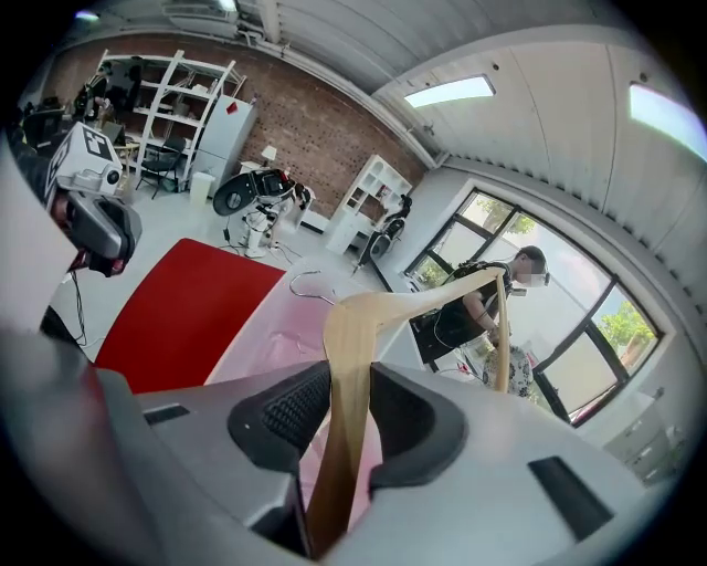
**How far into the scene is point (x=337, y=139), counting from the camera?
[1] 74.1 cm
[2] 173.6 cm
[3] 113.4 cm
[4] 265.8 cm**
4

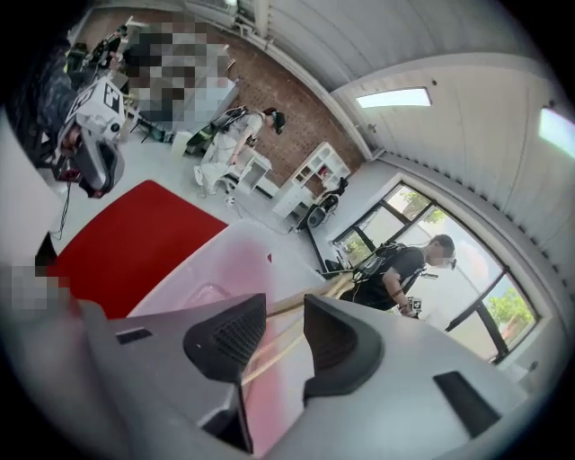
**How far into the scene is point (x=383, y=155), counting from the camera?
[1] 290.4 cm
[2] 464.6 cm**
1

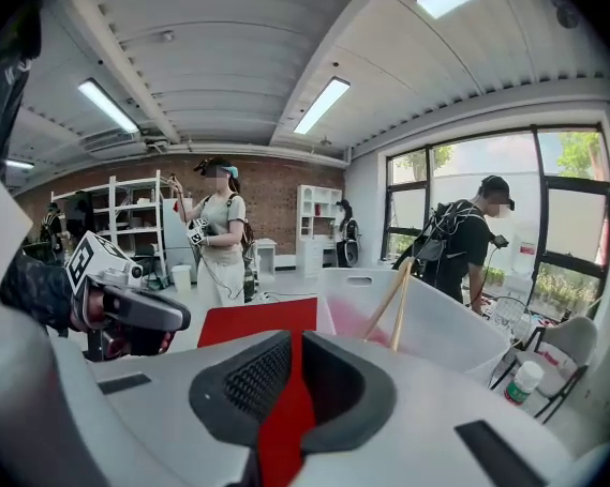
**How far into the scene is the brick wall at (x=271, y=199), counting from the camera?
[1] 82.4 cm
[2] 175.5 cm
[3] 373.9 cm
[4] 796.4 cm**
3

